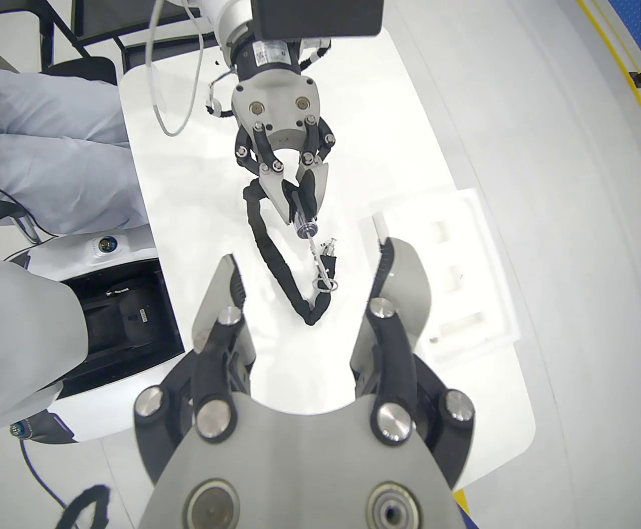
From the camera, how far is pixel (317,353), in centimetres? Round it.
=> 43 centimetres
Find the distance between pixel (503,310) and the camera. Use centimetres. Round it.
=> 44 centimetres
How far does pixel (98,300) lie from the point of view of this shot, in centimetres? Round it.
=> 68 centimetres
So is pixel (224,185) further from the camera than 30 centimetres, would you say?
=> Yes
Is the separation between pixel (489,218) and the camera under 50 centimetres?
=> No
